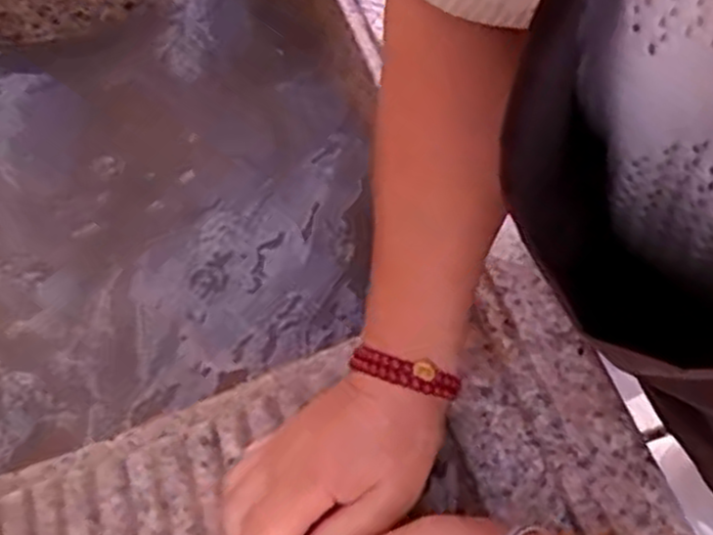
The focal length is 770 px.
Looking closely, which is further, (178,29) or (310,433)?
(178,29)

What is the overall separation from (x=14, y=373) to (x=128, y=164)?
0.665 ft

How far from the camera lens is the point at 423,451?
1.336ft

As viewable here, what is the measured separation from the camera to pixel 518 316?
458mm

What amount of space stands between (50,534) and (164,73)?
40.4 centimetres

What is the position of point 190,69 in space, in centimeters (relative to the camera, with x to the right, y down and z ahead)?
(-15.4, -18.3, 69.5)

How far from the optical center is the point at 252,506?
15.91 inches

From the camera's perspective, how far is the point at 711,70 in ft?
0.70

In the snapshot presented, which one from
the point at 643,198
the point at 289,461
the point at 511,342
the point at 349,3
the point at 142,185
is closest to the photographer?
the point at 643,198

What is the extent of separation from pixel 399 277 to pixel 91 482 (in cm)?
24.4

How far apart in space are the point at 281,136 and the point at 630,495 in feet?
1.26

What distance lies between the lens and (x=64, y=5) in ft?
2.27

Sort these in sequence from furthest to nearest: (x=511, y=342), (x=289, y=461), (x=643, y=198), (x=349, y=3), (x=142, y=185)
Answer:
1. (x=142, y=185)
2. (x=349, y=3)
3. (x=511, y=342)
4. (x=289, y=461)
5. (x=643, y=198)

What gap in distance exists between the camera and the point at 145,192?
0.66m

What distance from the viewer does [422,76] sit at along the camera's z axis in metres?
0.37

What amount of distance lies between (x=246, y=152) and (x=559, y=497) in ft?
1.22

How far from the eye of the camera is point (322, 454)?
403 millimetres

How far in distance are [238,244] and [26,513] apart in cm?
24.0

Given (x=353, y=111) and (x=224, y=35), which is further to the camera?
(x=224, y=35)

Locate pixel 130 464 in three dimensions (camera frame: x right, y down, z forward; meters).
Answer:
(-0.140, 0.120, 0.490)

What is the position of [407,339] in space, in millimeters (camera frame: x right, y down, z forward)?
(26, 36, 407)

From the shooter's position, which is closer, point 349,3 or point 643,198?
point 643,198

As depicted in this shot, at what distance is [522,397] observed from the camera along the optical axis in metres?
0.44
